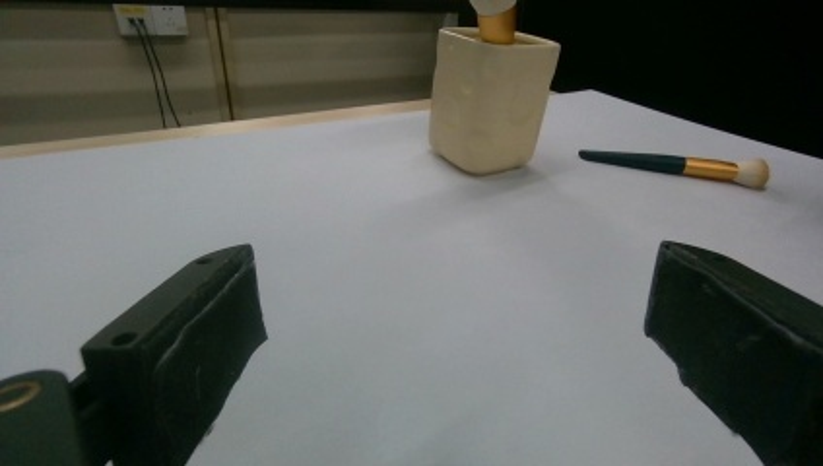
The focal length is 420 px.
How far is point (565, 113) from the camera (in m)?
0.562
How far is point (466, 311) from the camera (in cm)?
22.7
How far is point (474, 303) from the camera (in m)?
0.233
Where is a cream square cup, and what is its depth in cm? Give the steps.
Pixel: (492, 98)
Endpoints: (484, 173), (498, 46)
Apparent size = sqrt((498 - 484)^2 + (173 - 46)^2) = 128 px
Real size: about 10.2 cm
Depth = focal length * real size / apparent size = 420 * 10.2 / 128 = 33.5 cm
